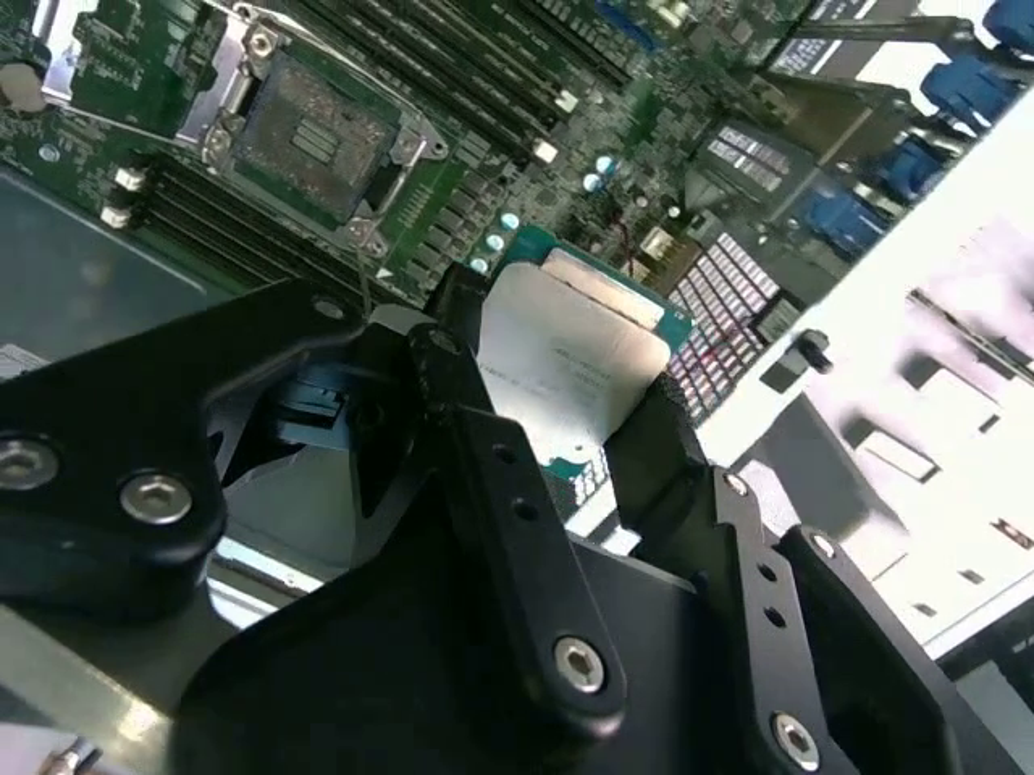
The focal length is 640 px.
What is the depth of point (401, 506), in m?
0.098
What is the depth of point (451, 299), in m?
0.138
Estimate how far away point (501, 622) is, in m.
0.066
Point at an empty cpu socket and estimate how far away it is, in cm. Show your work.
Location: (315, 136)
Opposite edges: (267, 207), (355, 70)
Apparent span = √((355 - 267)² + (207 - 70)²) = 163 px
Physical span ≈ 7.6 cm
Distance = focal length · physical span / apparent span = 640 · 7.6 / 163 = 29.8 cm
